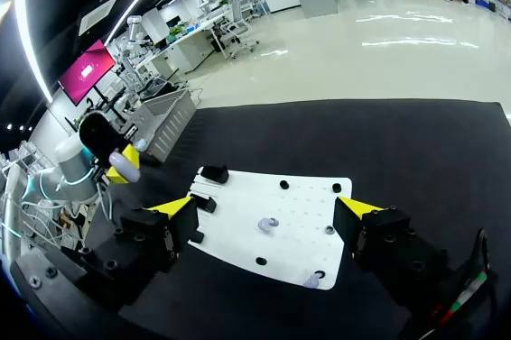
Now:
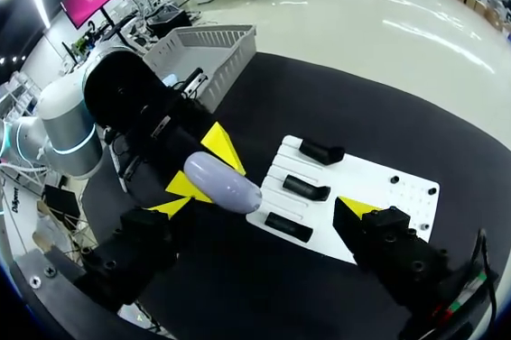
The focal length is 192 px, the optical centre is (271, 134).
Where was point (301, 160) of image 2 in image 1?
[207, 183]
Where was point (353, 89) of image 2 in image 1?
[258, 117]
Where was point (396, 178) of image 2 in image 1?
[285, 183]
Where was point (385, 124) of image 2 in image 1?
[283, 137]
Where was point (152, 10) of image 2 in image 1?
[142, 85]
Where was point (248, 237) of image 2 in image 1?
hidden
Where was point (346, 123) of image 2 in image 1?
[246, 146]
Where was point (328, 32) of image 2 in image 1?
[300, 72]
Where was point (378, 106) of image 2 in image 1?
[278, 123]
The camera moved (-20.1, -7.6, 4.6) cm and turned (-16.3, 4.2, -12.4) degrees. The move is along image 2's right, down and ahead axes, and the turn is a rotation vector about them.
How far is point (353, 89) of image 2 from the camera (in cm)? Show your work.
Same point in image 1: (258, 117)
Lens distortion: too large to triangulate
Depth ≈ 35.1 cm
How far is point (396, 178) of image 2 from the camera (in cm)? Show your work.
Same point in image 1: (285, 183)
Lens distortion: too large to triangulate
Depth ≈ 24.4 cm
